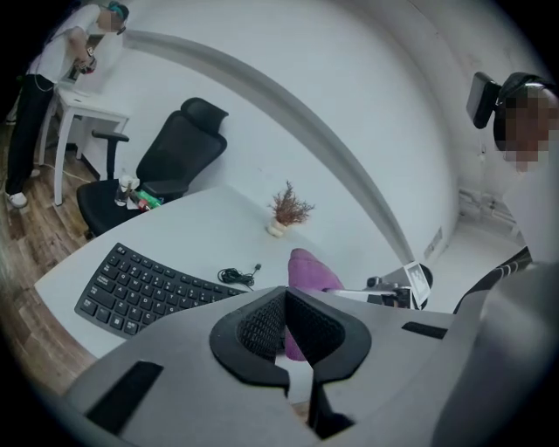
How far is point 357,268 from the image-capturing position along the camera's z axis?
136.7 cm

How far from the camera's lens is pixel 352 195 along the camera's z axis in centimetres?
104.2

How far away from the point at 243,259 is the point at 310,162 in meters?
0.839

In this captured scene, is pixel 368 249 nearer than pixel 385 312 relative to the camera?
No

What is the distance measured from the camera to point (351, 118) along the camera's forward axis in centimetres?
69.5

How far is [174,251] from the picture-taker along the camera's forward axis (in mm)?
223

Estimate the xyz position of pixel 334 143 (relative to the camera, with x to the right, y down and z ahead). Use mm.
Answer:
(374, -571, 830)

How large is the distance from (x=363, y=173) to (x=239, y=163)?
925 millimetres

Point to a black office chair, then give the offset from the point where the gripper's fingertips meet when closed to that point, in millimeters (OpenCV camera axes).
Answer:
(166,166), offset (-736, -408, 521)

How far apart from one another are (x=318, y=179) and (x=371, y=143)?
0.488 m

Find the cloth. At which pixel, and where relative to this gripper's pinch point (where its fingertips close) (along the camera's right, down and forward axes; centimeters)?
(307, 271), offset (2.6, 1.3, 6.2)

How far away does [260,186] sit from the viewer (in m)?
0.930

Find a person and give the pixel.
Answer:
[52, 79]

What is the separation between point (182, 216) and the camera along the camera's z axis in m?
0.324

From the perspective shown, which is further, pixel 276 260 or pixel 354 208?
pixel 354 208

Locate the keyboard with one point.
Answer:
(144,288)

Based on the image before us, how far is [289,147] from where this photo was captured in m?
0.859

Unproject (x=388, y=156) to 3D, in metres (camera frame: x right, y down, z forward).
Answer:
(0.835, -0.526, 0.819)

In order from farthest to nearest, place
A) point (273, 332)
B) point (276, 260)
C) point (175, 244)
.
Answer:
point (276, 260)
point (175, 244)
point (273, 332)

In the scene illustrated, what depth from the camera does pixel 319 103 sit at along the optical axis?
0.646 metres

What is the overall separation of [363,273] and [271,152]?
165.5 centimetres
